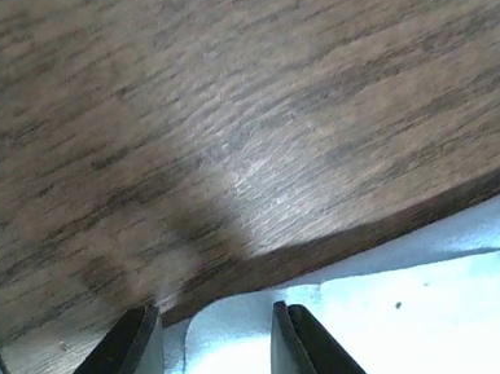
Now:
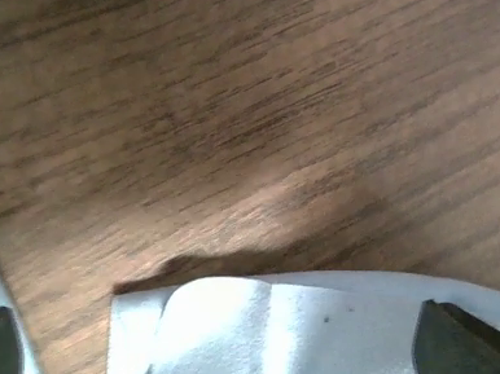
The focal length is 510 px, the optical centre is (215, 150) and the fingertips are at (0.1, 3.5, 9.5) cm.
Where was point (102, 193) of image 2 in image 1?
[58, 74]
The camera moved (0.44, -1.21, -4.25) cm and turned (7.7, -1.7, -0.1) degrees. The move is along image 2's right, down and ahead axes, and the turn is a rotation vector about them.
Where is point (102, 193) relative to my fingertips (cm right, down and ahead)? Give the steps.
Same point in image 1: (58, 74)
Lens distortion: small
With the camera's turn undone = (58, 74) rotated by (-7.7, 1.7, 0.1) degrees = (76, 143)
Shift in y = 143 − 193 = -50 px
Pixels from centre = 143 − 150 = -7 px
Depth = (focal length × move down − pixels from centre × move ahead) ÷ shift = (510 × (-1.21) − (-7) × (-4.25)) ÷ (-50) = (-617.1 − 29.75) ÷ (-50) = -646.85 ÷ (-50) = 12.9 cm
Right of the camera = (x − centre x) × depth ÷ focal length = (102 − 215) × 12.9 ÷ 510 = -2.9 cm
Down from the camera = (y − centre y) × depth ÷ focal length = (193 − 150) × 12.9 ÷ 510 = 1.1 cm
Offset = (right, down, depth) − fingertips = (-2.9, 1.1, 12.9) − (0.1, 3.5, 9.5) = (-3.0, -2.4, 3.4) cm
Would the fingertips close on that exact spot? no
